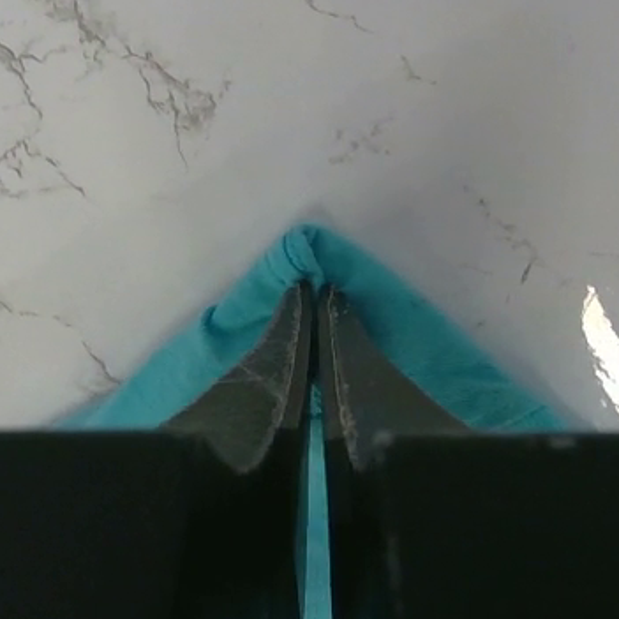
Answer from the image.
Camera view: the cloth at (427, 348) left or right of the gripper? Right
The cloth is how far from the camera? Approx. 150 millimeters
